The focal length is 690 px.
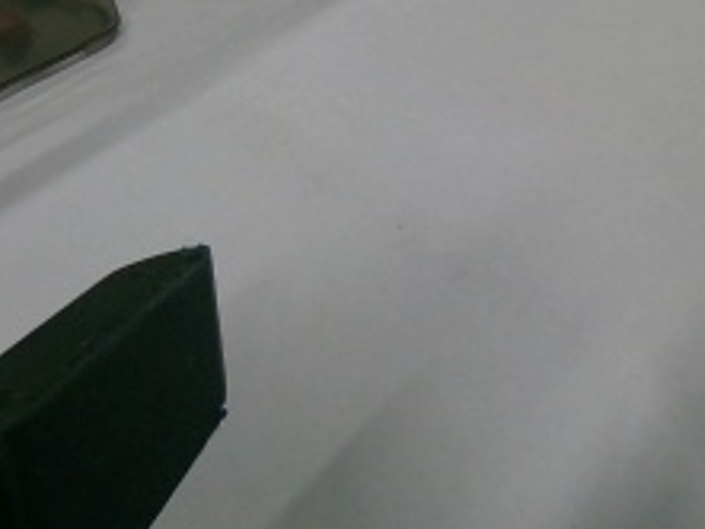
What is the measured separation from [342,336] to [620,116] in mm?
96

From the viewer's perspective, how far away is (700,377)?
129 millimetres

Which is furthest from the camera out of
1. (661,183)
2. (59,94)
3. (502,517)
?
(59,94)

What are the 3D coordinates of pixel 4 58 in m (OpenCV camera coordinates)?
(-0.080, -0.049, 0.178)

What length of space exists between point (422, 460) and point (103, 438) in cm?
6.7

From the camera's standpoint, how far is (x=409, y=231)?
155mm

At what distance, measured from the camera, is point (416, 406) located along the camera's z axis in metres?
0.131

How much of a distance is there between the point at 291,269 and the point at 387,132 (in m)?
0.046

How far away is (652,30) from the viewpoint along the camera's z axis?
0.196 metres

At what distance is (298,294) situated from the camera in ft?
0.482

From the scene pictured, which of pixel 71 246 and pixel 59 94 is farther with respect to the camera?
pixel 59 94

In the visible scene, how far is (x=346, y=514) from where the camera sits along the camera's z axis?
121mm

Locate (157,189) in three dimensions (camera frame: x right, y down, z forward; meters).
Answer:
(-0.042, -0.017, 0.165)

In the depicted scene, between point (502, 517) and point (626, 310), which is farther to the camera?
point (626, 310)

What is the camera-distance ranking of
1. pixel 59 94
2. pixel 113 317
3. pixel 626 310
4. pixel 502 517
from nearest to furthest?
1. pixel 113 317
2. pixel 502 517
3. pixel 626 310
4. pixel 59 94

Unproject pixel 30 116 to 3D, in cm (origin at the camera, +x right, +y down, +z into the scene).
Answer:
(-7.6, -3.6, 18.0)

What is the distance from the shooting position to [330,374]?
5.35 inches

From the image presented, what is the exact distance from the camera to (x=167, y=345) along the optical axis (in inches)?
3.15

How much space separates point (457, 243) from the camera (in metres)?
0.152

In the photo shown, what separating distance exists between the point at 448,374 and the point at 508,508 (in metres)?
0.027

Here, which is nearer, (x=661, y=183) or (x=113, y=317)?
(x=113, y=317)

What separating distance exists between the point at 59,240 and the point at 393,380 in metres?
0.077
